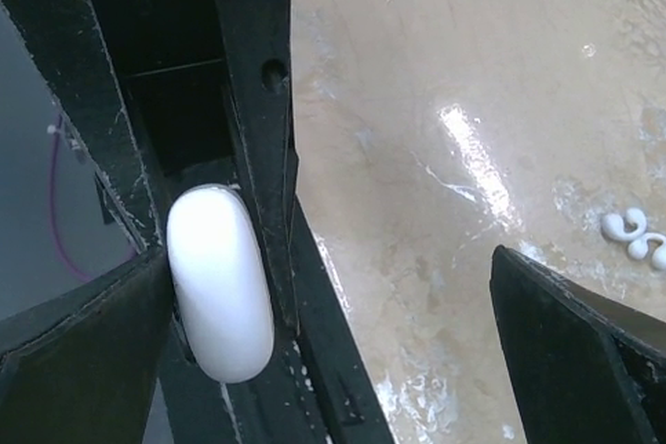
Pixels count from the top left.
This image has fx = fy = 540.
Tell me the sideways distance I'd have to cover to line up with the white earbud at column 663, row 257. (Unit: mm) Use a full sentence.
Compared with the fingertips, the white earbud at column 663, row 257 sits off to the side by 210 mm right.

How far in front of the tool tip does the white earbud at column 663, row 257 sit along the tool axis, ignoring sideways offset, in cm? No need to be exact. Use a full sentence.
The gripper's remaining advance to be level with the white earbud at column 663, row 257 is 11 cm.

